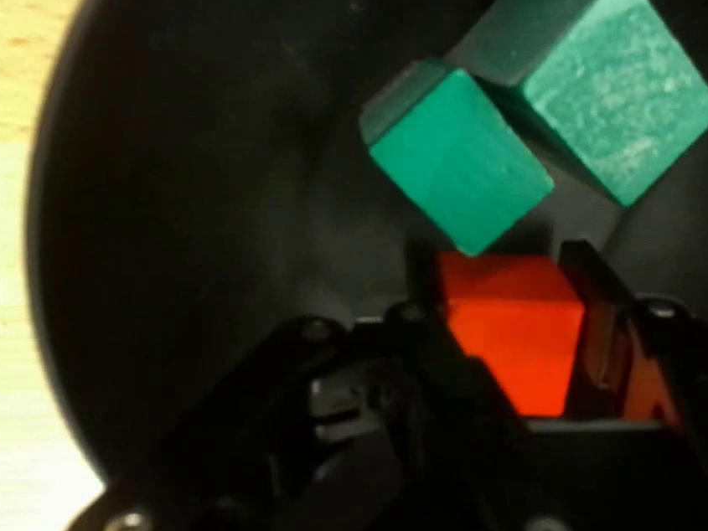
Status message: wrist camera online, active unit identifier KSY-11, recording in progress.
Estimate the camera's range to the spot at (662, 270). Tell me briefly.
Roughly 17.7 centimeters from the viewpoint.
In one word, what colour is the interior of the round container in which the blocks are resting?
Black
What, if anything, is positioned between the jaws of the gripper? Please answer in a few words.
A red cube.
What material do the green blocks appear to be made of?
The green blocks appear to be made of painted wood.
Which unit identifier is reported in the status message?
The reported unit identifier is KSY-11.
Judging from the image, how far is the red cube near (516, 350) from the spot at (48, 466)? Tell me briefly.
Approximately 14.1 centimeters.
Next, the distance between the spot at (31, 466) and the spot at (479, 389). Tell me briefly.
About 15.4 centimeters, straight-line.
